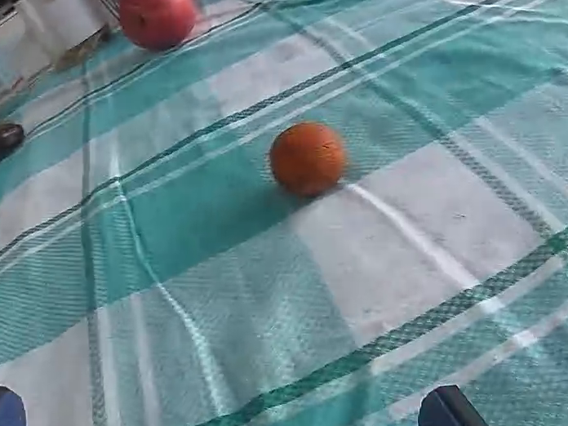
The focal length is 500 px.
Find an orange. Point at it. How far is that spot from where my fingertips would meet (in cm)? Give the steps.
Where the fingertips would meet: at (223, 387), depth ≈ 12.9 cm
Orange: at (308, 158), depth ≈ 20.0 cm
Ahead = object depth - fingertip depth = 20.0 - 12.9 = 7.1 cm
Right of the fingertips ≈ 3.5 cm
Down from the fingertips ≈ -7.3 cm
Distance = √(ahead² + right² + down²) = √(7.1² + 3.5² + (-7.3)²) = 10.8 cm
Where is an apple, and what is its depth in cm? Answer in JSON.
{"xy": [157, 11], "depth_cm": 38.7}
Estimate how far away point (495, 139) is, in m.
0.186
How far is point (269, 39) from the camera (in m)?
0.340
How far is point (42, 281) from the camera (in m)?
0.256
